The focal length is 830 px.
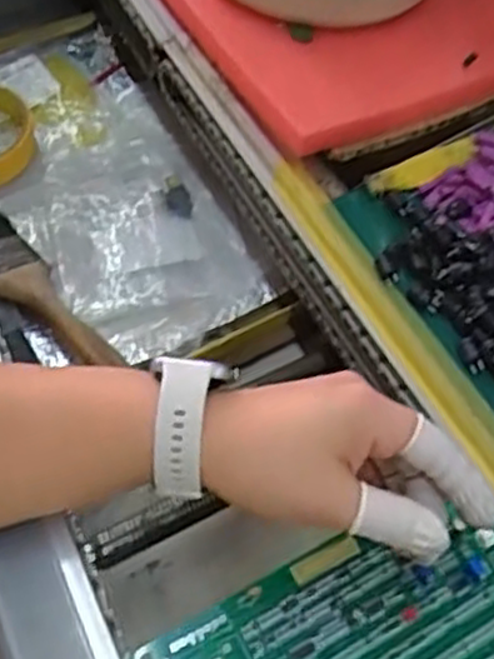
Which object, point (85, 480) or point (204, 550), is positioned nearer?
point (85, 480)

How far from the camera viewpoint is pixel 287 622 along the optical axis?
409 mm

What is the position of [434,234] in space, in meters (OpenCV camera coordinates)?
(0.111, -0.058, 0.496)

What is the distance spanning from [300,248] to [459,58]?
0.578ft

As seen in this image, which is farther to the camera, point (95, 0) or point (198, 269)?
point (95, 0)

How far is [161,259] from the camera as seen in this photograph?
58.6cm

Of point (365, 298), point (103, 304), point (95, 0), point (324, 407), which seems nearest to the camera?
point (324, 407)

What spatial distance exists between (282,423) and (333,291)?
15.1 cm

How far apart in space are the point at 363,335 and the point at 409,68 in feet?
0.64

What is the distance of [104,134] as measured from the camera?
645mm

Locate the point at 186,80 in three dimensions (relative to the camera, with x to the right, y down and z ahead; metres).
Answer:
(-0.043, -0.178, 0.574)

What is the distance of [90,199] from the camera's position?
613mm

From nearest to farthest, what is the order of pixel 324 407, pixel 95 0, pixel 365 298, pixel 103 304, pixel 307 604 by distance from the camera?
pixel 324 407 < pixel 307 604 < pixel 365 298 < pixel 103 304 < pixel 95 0

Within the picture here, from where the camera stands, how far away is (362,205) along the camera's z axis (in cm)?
51.7

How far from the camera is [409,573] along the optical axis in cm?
42.4

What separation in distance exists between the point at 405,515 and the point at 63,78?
46.2cm

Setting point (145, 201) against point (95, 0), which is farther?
point (95, 0)

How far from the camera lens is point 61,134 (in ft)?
2.10

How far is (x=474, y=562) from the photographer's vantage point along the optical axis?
1.406 ft

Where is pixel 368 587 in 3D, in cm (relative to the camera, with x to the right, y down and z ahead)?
(5.6, 11.5, 41.9)

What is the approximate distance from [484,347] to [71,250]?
29.0cm

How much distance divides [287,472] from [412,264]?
17.6cm

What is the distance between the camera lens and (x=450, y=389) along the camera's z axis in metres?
0.46
